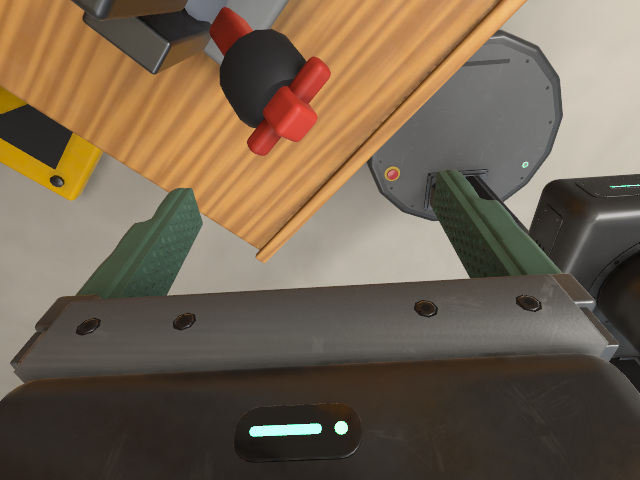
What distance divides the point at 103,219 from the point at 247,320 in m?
1.615

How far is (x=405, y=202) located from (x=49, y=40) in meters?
0.929

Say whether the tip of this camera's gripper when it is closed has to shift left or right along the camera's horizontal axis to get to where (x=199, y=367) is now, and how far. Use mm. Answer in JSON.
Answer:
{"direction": "left", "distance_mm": 20}

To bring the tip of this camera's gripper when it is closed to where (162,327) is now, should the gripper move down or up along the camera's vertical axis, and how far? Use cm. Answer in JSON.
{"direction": "down", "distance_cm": 3.8}

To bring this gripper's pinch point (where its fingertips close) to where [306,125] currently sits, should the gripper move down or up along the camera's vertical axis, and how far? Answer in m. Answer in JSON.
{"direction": "up", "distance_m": 0.055}

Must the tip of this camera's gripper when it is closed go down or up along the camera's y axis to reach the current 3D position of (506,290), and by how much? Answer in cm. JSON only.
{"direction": "down", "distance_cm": 3.0}

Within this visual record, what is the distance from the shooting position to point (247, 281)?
1.634 meters

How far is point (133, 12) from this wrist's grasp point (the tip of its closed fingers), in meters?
0.134

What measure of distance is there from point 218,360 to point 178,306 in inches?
0.76

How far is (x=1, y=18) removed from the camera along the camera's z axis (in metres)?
0.400

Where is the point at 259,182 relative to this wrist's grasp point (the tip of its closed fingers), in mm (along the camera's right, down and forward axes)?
(-89, -68, 362)

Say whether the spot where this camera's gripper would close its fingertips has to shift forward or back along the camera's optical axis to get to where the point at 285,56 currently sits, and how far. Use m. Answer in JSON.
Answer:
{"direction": "forward", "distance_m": 0.052}

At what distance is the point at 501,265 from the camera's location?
0.331ft

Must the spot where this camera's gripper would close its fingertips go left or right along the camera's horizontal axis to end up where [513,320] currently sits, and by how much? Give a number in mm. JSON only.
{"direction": "right", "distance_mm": 40}

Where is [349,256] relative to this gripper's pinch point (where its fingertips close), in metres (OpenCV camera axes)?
(0.135, 0.094, 1.394)

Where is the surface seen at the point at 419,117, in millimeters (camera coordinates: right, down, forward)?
(276, -340, 960)

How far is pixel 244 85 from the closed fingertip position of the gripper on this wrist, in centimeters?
10.3

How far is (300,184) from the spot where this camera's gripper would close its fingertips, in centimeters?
37.2

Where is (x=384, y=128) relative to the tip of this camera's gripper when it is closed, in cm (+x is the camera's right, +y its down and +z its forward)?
(9.0, -13.2, 30.8)

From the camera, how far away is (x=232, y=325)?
0.071m
